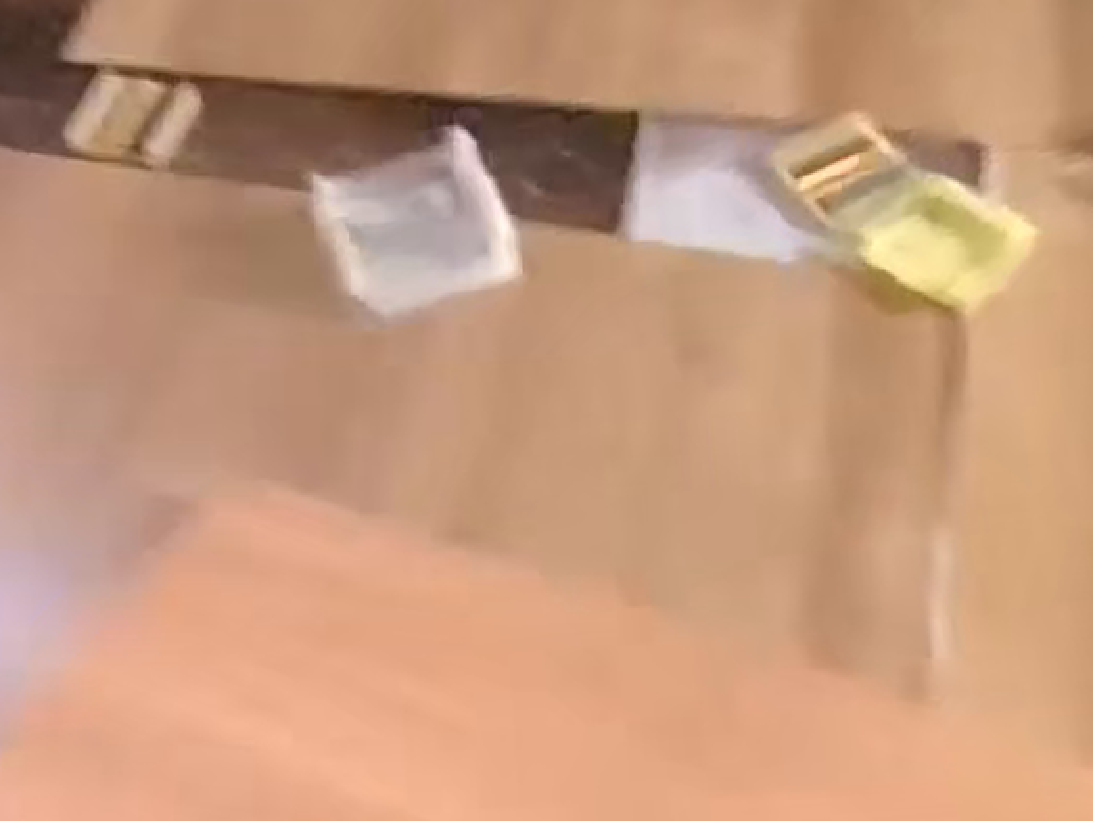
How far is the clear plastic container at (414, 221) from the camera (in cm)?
85.1
